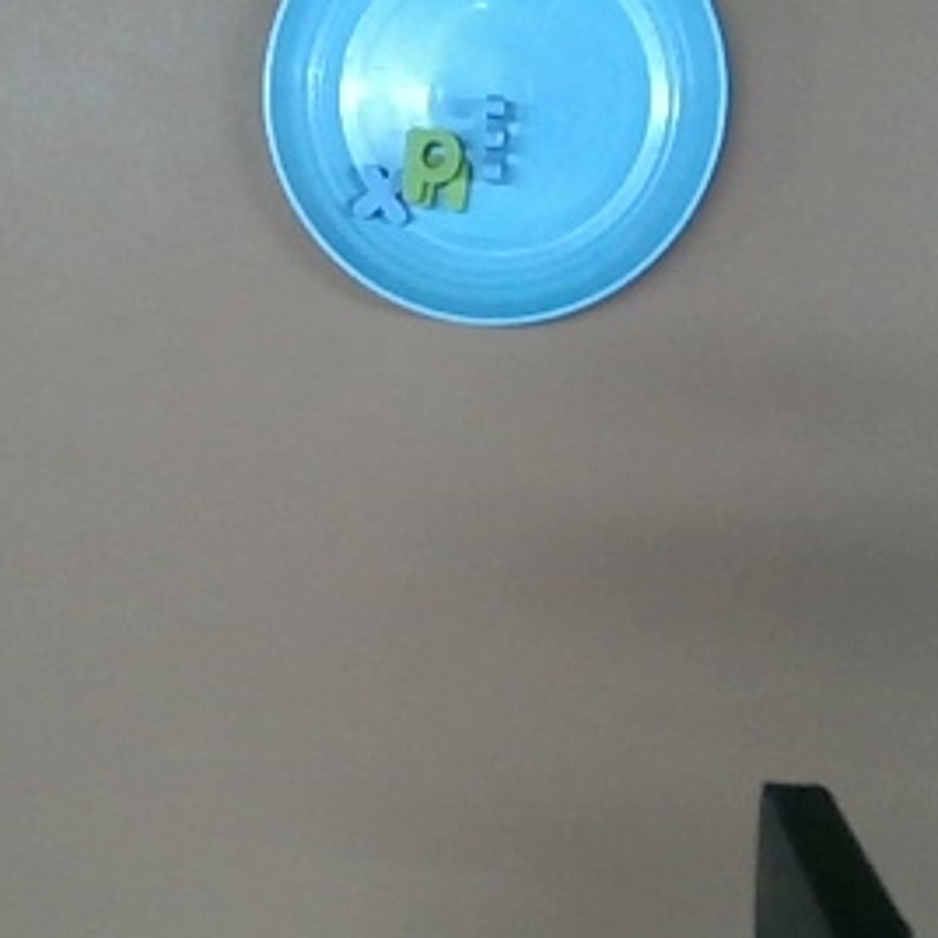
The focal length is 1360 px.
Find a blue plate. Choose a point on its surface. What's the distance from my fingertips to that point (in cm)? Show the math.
Where the fingertips would meet: pixel (356, 860), depth ≈ 16.4 cm
Blue plate: pixel (495, 54), depth ≈ 59.9 cm
Ahead = object depth - fingertip depth = 59.9 - 16.4 = 43.5 cm
Right of the fingertips ≈ 3.4 cm
Down from the fingertips ≈ -19.2 cm
Straight-line distance = √(ahead² + right² + down²) = √(43.5² + 3.4² + (-19.2)²) = 47.7 cm
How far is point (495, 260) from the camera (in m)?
0.607
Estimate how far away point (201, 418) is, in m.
0.626
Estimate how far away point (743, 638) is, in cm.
63.2
